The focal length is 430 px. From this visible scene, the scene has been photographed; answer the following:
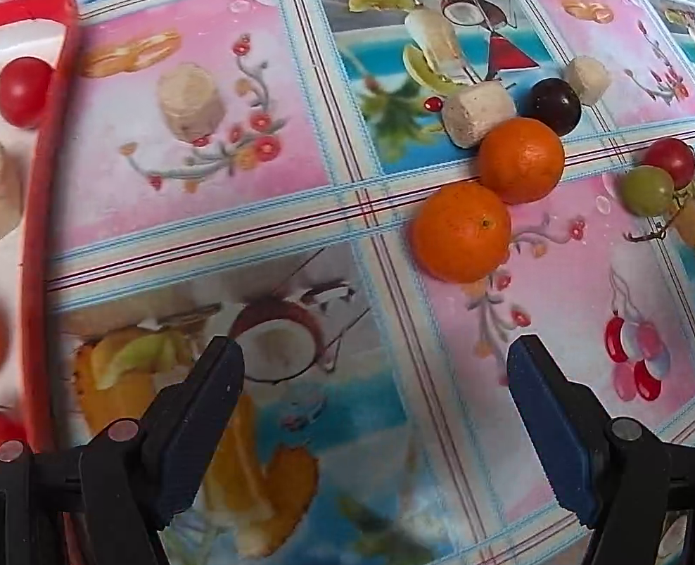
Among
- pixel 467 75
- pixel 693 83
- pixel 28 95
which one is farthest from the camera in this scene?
pixel 693 83

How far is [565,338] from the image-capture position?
0.536ft

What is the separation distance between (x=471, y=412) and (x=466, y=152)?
10.9cm

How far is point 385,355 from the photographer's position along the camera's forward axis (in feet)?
0.51

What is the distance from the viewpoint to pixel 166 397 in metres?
0.09

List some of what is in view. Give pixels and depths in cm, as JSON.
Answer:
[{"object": "red tomato", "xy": [672, 160], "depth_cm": 16.9}, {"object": "dark plum", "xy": [555, 105], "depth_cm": 16.8}, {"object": "green fruit", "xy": [647, 188], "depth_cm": 16.6}, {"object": "red tray", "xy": [44, 216], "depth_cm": 13.8}, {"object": "beige chunk", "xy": [190, 103], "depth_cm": 14.7}]

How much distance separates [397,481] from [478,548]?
0.04m

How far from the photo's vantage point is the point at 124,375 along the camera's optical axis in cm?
14.1

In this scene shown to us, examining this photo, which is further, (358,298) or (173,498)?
(358,298)

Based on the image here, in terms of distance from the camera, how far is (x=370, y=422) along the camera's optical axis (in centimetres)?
14.8

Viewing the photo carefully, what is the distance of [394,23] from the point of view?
19.3 cm

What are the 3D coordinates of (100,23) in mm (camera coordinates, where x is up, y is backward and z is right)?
(132, -173, -136)

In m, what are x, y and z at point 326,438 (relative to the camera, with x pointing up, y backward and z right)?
(-0.055, -0.145, -0.008)

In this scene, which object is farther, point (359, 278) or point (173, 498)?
point (359, 278)

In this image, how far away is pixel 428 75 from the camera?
0.614 ft

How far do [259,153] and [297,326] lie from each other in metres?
0.07

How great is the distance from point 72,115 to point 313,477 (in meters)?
0.18

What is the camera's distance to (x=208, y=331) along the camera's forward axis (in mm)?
149
